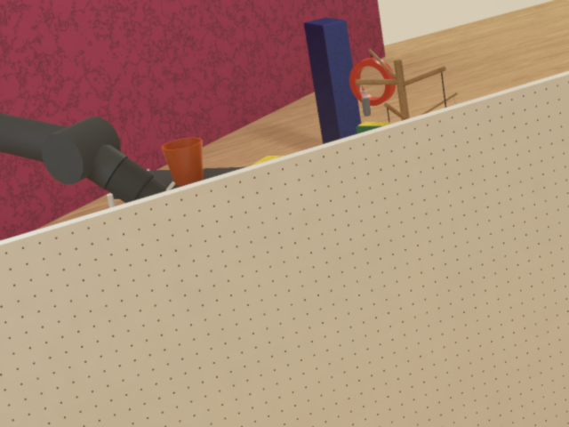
### how far the cup @ (184, 160) from pixel (60, 161)
1.6 ft

### So how far away from us is the cup @ (184, 160) in this picture?
8.1 ft

### Let me know the depth of pixel (60, 161).
6.5 ft

### depth from camera for pixel (480, 143)
7.0 ft

### Is pixel (169, 162) set back farther from the camera than pixel (21, 158)?
No

### How far from the camera would you say pixel (20, 127) is?
6.8 ft

### What distance is pixel (360, 319) from the camera at?
6.8 ft

